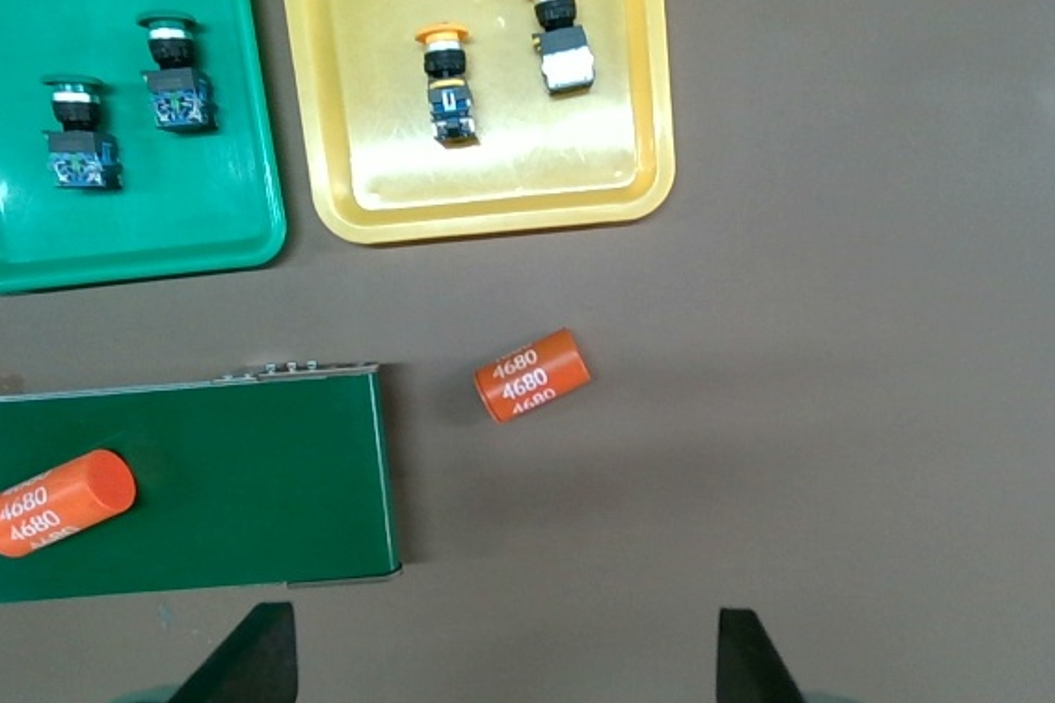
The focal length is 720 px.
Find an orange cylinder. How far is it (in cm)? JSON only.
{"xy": [86, 490], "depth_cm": 48.0}
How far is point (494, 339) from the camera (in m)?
0.570
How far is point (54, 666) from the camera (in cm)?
60.4
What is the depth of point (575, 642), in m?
0.614
